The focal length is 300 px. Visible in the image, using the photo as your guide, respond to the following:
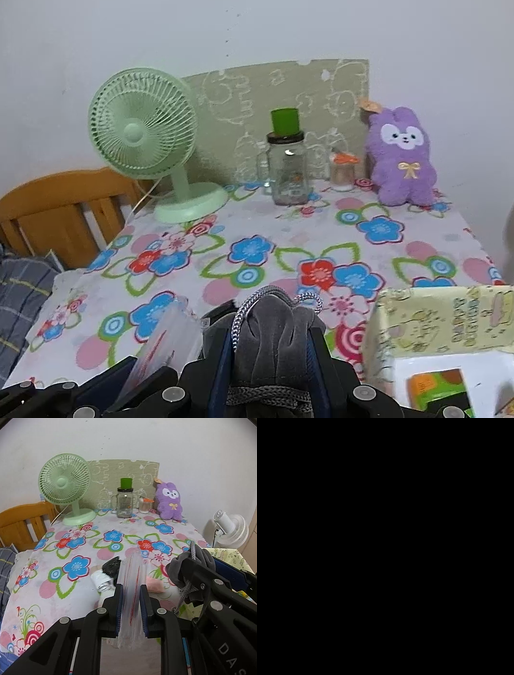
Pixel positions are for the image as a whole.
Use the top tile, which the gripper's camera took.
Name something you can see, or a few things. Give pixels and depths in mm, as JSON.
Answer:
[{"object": "pouch", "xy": [275, 342], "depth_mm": 106}]

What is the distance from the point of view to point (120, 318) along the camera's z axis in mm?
369

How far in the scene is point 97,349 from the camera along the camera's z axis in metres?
0.32

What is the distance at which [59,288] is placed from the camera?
2.150 feet

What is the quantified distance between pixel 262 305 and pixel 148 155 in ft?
1.48

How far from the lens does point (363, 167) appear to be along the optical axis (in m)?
0.67

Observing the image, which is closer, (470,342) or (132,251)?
(470,342)

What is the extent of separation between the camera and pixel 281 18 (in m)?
0.55

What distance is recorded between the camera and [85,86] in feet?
2.21

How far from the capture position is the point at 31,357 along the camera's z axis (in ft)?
1.01

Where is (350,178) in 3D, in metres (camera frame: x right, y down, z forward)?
(0.197, -0.070, 0.614)

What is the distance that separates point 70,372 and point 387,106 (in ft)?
2.49

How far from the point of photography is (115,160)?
51.7cm

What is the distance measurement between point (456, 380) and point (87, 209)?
3.255 ft

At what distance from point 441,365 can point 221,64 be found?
0.68m

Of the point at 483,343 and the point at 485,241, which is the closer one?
the point at 483,343

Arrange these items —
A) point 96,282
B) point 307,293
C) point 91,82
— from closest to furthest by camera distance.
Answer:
point 307,293, point 96,282, point 91,82

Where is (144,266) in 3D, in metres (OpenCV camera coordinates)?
(-0.192, 0.093, 0.478)
